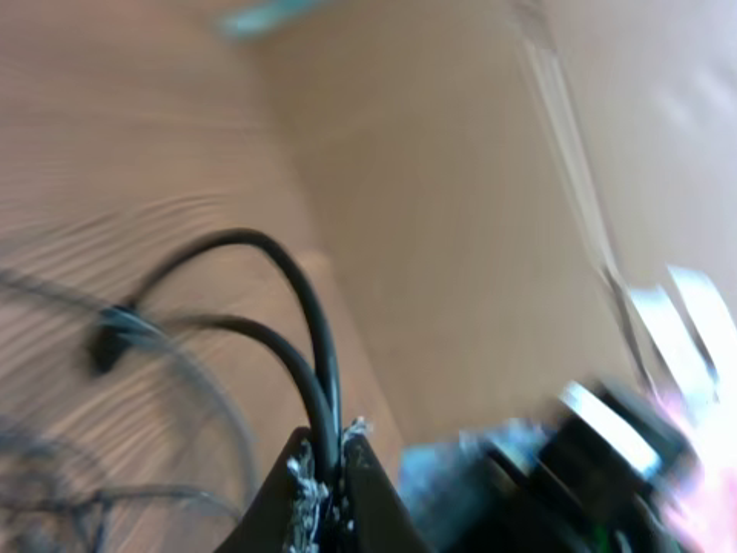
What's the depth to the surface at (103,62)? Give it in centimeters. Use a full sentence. Measured from the camera, the surface at (103,62) is 46.0 centimeters away.
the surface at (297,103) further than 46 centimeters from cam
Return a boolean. True
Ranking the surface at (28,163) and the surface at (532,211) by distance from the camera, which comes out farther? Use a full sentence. Depth comparison of the surface at (28,163) and the surface at (532,211): the farther is the surface at (532,211).
